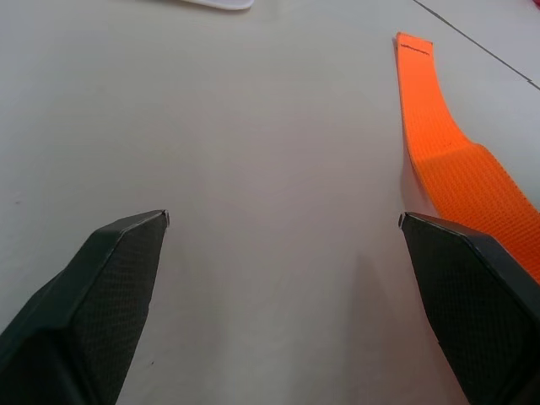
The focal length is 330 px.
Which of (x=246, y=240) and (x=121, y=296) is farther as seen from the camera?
(x=246, y=240)

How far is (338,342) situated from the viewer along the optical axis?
95mm

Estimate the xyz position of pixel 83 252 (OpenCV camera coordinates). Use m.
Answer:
(-0.036, 0.010, 0.066)

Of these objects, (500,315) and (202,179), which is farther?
(202,179)

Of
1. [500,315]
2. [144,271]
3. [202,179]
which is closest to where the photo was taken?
[500,315]

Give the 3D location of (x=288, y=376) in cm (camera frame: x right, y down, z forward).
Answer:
(0.6, 4.7, 8.9)

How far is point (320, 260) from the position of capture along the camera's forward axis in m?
0.109

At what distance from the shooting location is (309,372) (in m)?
0.090

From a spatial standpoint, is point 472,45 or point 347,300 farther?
point 472,45

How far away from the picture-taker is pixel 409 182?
0.139 meters

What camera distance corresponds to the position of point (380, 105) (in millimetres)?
162

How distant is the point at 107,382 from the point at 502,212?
0.132 metres

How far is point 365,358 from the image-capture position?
3.69 inches

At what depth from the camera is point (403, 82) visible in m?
0.177

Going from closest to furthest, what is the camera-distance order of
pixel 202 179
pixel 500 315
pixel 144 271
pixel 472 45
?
pixel 500 315 < pixel 144 271 < pixel 202 179 < pixel 472 45

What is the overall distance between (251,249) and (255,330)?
0.025 m

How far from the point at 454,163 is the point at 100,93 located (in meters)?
0.147

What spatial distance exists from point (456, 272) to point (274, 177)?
0.229 feet

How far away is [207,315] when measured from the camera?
9.3 centimetres

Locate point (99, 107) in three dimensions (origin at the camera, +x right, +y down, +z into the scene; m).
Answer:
(-0.064, -0.036, 0.127)

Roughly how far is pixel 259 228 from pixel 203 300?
1.19 inches

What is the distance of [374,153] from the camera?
144 millimetres

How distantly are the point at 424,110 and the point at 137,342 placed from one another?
0.161m
